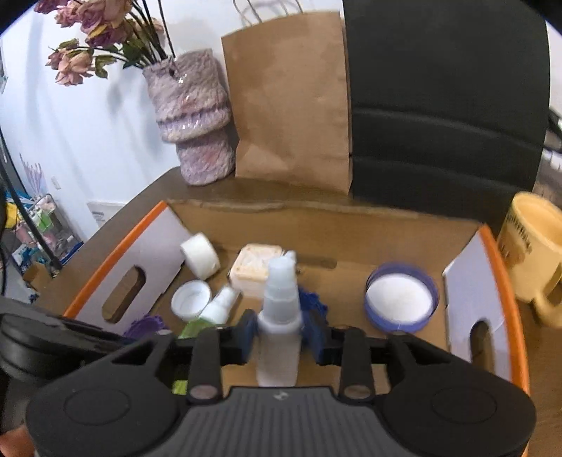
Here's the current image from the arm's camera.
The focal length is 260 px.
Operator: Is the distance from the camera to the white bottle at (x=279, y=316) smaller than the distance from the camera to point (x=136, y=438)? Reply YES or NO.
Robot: NO.
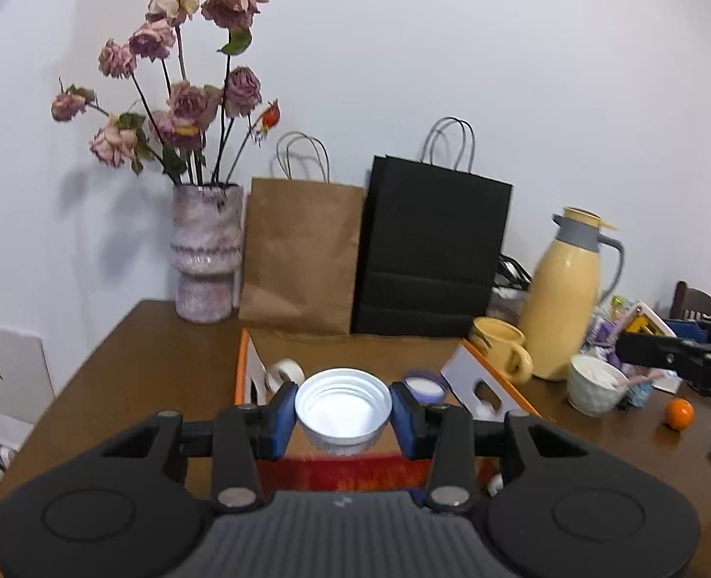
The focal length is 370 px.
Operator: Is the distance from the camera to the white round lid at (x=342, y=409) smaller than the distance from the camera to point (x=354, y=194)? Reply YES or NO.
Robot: YES.
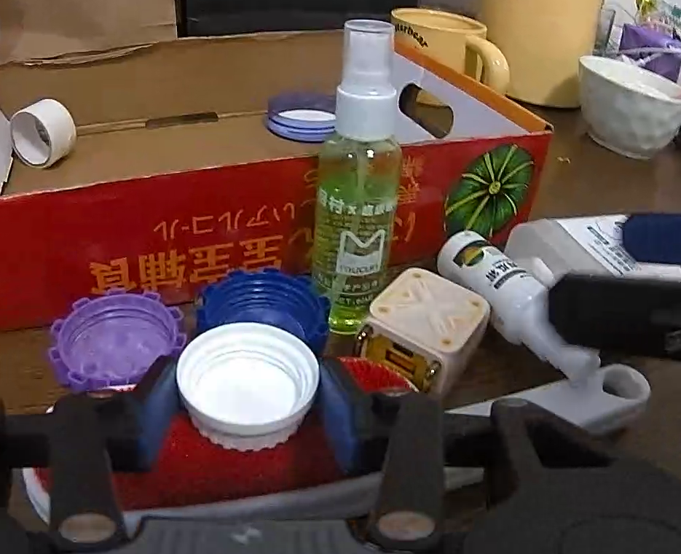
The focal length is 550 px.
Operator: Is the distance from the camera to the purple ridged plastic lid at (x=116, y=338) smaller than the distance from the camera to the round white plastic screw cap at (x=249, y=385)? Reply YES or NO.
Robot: NO.
